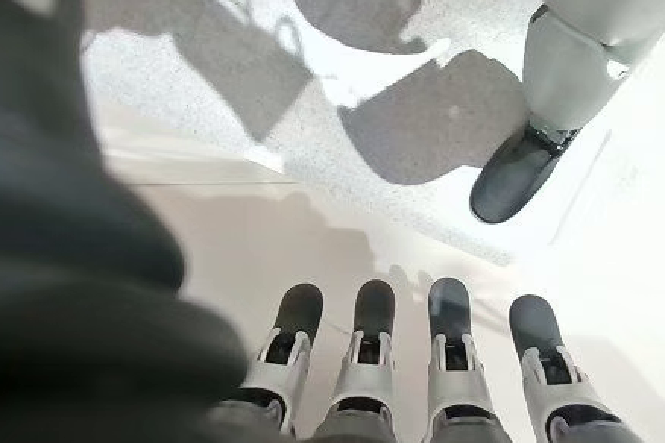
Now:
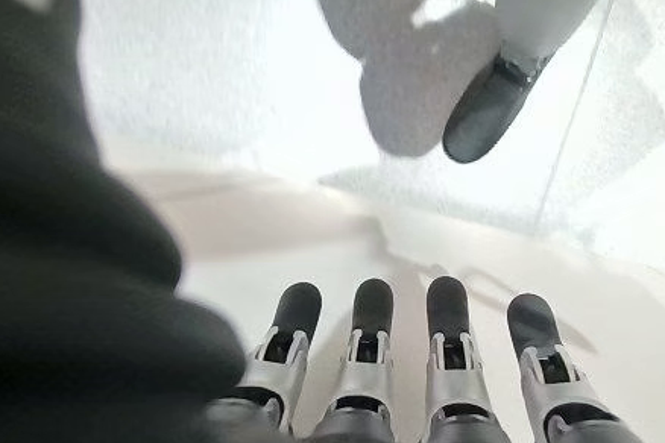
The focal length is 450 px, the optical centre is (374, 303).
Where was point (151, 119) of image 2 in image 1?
[167, 102]
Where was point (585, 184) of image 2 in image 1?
[592, 239]
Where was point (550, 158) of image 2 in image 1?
[561, 208]
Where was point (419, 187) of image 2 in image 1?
[428, 215]
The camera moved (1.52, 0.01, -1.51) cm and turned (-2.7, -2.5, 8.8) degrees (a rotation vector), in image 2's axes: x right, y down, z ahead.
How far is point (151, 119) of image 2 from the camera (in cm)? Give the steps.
Match in image 1: (167, 102)
Lens distortion: small
Corrected for the turn = (167, 102) rotated by (2.7, 2.5, -8.8) degrees = (157, 113)
Parallax in x = 157 - 151 = 6 px, too small to triangulate
Estimated depth ≈ 56.3 cm
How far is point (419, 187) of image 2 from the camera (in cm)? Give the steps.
Match in image 1: (428, 215)
Lens distortion: small
Corrected for the turn = (428, 215) rotated by (2.7, 2.5, -8.8) degrees = (433, 183)
Parallax in x = 433 - 419 = 14 px
Pixels from centre = 433 - 374 = 59 px
Depth = (focal length * move right - pixels from centre * move ahead) / parallax = (450 * 1.52 - 59 * (-1.51)) / 14 = (684 - (-89.09)) / 14 = 773.09 / 14 = 55.2 cm
